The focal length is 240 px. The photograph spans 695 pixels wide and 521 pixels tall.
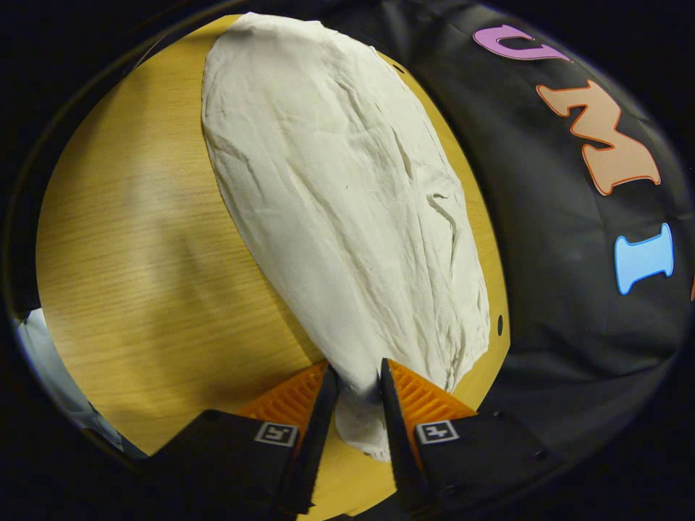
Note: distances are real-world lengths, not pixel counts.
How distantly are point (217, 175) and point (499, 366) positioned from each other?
0.690 metres

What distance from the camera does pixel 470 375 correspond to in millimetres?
289

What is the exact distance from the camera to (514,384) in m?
0.539

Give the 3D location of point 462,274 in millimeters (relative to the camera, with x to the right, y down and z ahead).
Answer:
(158, 21, 291)

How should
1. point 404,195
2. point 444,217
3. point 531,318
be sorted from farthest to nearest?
point 531,318, point 444,217, point 404,195

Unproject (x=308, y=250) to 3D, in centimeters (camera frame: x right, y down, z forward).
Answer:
(-2.2, -0.7, 12.9)

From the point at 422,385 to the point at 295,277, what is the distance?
9.7 cm

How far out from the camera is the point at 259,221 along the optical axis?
118 mm

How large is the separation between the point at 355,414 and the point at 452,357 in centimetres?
14.0

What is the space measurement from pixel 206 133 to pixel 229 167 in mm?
36

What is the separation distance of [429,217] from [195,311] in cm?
24.7

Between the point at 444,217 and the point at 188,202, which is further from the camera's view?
the point at 444,217

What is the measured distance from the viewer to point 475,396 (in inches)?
12.05

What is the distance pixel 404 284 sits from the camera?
185 mm

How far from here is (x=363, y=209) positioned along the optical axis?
0.562 feet

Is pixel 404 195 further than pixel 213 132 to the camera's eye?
Yes

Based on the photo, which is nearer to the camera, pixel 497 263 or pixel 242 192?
pixel 242 192

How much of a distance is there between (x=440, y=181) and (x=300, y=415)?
0.336 meters

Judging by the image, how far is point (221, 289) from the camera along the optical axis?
0.334 ft

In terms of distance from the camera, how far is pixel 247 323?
0.349 ft

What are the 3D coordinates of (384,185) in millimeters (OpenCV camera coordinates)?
(32, -75, 192)

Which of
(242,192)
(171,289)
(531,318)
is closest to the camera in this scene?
(171,289)

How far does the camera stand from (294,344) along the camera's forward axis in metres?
0.120
